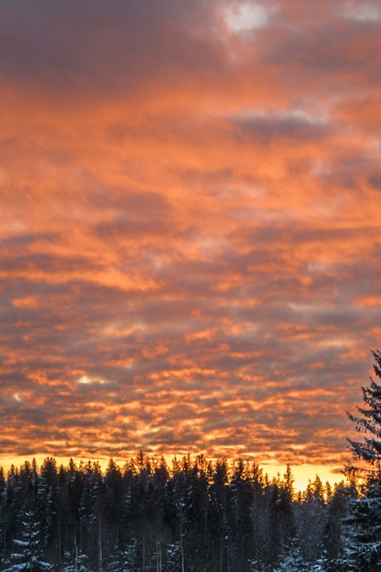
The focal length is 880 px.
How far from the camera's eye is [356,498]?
151 feet

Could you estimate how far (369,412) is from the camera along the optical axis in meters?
46.0

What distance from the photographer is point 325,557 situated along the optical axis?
53314mm

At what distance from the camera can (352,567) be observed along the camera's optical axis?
155 feet

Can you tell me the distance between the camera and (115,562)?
7332 cm

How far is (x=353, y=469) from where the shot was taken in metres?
45.7

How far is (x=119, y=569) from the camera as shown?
236ft

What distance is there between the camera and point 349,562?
4567 centimetres

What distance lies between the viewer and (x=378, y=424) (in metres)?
45.6

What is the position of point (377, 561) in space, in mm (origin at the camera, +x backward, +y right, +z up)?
(-42790, 9511, -13939)
